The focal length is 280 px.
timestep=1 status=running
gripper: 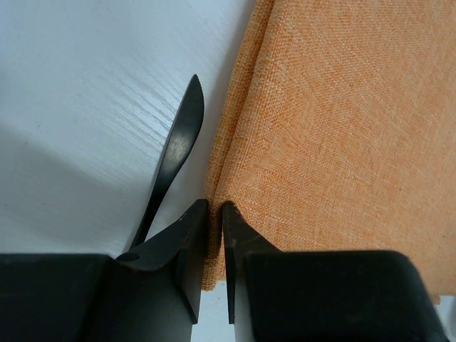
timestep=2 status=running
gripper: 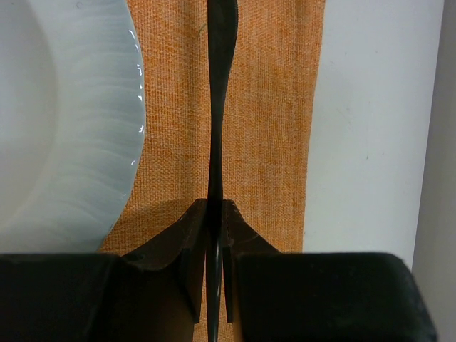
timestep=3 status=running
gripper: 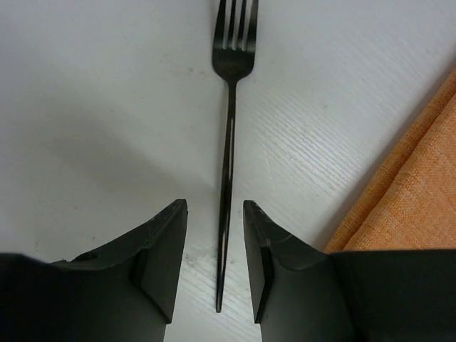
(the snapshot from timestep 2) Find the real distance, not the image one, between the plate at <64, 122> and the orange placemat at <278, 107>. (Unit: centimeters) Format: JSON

{"result_cm": 13.7}

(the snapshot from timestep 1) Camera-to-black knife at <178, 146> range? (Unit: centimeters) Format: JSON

{"result_cm": 14.9}

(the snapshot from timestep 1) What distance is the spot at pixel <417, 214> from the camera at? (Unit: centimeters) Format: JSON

{"result_cm": 28.5}

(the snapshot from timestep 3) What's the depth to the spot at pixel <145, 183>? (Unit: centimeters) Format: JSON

{"result_cm": 17.6}

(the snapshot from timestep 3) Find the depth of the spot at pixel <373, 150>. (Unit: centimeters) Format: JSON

{"result_cm": 19.1}

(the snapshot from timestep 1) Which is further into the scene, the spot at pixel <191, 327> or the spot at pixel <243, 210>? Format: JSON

{"result": "spot at pixel <243, 210>"}

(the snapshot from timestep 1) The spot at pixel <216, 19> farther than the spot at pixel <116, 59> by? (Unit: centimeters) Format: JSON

{"result_cm": 2.0}

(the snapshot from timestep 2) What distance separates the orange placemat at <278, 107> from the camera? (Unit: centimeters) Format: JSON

{"result_cm": 19.6}

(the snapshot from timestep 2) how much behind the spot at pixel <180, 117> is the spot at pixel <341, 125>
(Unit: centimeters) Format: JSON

{"result_cm": 11.1}

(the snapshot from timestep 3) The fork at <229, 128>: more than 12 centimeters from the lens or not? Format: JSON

{"result": true}

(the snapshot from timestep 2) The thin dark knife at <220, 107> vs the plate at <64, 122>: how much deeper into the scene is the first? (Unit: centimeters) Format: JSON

{"result_cm": 4.6}

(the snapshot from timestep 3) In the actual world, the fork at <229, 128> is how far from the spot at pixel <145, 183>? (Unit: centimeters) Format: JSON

{"result_cm": 6.4}

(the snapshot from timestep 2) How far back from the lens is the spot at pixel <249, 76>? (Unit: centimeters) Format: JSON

{"result_cm": 18.1}

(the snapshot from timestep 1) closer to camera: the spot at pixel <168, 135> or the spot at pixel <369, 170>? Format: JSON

{"result": "spot at pixel <168, 135>"}

